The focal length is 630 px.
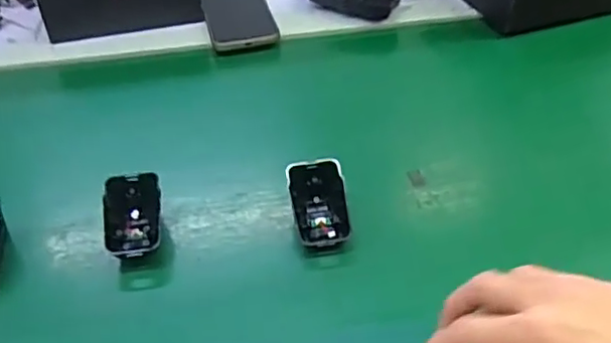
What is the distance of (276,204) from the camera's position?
53.0 centimetres

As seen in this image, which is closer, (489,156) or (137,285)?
(137,285)

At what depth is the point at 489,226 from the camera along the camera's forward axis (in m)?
1.035

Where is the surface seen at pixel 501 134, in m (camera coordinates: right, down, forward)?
(0.299, -0.056, 0.979)

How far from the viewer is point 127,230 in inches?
19.27

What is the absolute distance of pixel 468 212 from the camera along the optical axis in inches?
40.71

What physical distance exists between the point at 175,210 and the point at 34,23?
38.1 cm

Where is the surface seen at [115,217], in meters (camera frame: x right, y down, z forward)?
(-0.148, 0.036, 0.488)

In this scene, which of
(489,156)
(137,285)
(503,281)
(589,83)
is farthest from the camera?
(489,156)

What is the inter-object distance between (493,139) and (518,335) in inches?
28.30

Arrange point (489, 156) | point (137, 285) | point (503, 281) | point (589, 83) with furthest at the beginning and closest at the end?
point (489, 156)
point (589, 83)
point (137, 285)
point (503, 281)

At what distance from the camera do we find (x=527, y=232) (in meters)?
1.015

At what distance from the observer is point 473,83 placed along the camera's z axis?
3.169 feet

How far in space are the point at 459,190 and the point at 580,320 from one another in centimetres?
74.4

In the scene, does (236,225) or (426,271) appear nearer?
(236,225)

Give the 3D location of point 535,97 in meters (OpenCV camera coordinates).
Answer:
(0.336, -0.109, 0.944)

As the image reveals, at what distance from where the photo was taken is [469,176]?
3.330 ft

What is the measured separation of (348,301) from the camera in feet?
3.532

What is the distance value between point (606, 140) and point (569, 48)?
0.481 ft

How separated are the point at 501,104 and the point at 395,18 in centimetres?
29.4

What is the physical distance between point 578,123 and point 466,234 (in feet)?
0.795

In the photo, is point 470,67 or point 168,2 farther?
point 470,67

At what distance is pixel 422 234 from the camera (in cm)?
105.5
